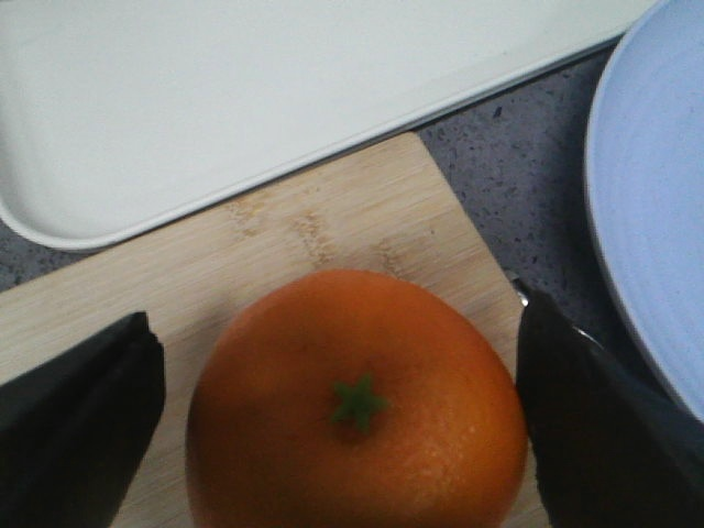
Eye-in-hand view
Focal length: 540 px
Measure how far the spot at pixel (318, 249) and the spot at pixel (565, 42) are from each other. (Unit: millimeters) roughly 139 mm
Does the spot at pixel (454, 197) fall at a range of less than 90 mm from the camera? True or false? false
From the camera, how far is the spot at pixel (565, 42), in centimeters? 22.4 cm from the camera.
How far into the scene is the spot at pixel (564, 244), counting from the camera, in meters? That's 0.194 m.
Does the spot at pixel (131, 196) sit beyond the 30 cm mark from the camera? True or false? false
